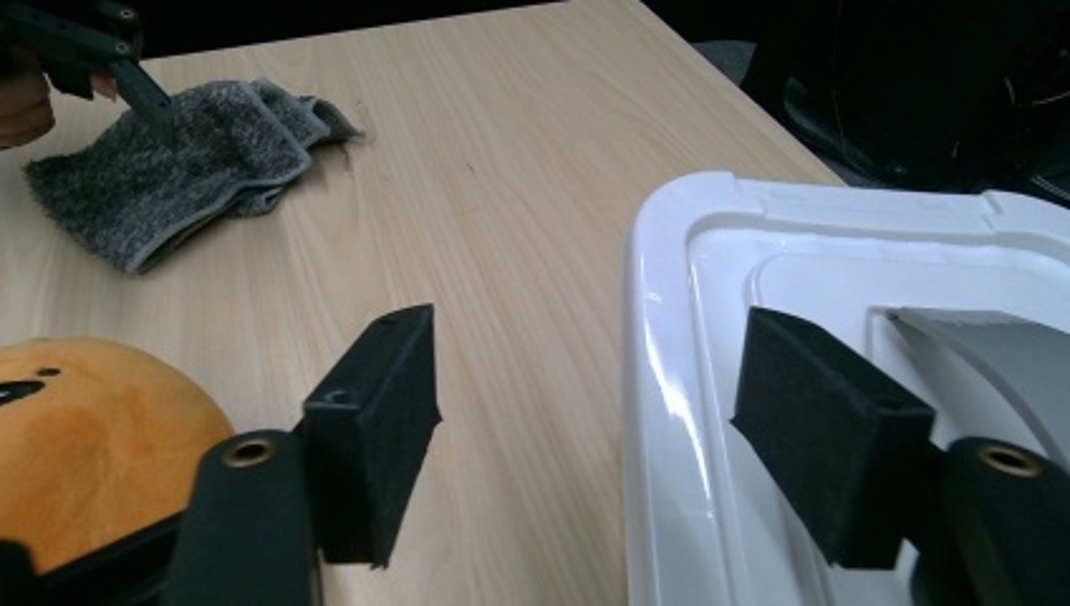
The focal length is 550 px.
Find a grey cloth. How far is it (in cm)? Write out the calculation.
Pixel: (132, 193)
Edge pixels: (64, 227), (322, 100)
Apparent size = √((322 − 64)² + (227 − 100)²) = 288 px
Physical size ≈ 17.0 cm
Depth = focal length × physical size ÷ apparent size = 550 × 17.0 ÷ 288 = 32.5 cm
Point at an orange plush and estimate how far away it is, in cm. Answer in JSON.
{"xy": [112, 422], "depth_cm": 17.5}
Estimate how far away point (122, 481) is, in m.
0.17
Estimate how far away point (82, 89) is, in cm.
27.7
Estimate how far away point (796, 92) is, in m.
1.53
